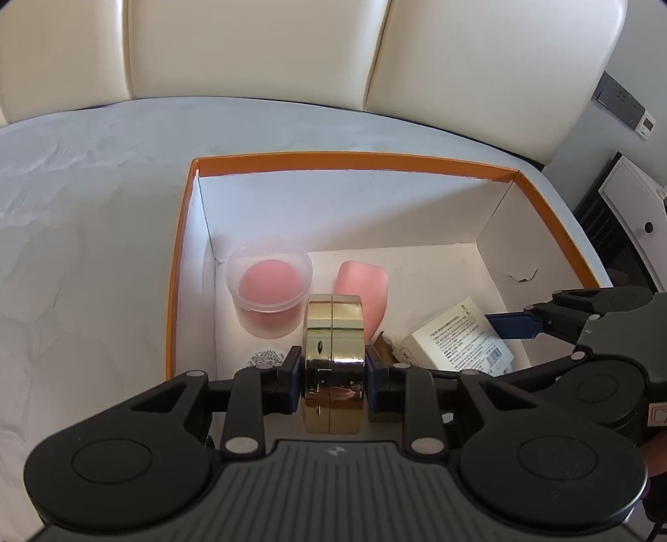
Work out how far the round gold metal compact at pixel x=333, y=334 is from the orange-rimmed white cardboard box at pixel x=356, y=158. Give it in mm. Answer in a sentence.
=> The vector from the round gold metal compact at pixel x=333, y=334 to the orange-rimmed white cardboard box at pixel x=356, y=158 has a length of 145 mm.
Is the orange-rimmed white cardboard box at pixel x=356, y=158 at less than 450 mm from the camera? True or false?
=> true
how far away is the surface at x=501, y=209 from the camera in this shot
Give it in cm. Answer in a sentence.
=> In this image, the depth of the surface at x=501, y=209 is roughly 29.0 cm.
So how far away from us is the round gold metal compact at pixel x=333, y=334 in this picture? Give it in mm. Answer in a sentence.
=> The z-distance from the camera to the round gold metal compact at pixel x=333, y=334 is 127 mm.
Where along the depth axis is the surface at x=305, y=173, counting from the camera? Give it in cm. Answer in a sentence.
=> The depth of the surface at x=305, y=173 is 22.4 cm.
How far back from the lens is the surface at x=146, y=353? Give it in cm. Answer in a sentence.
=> The camera sees the surface at x=146, y=353 at a depth of 21.4 cm.
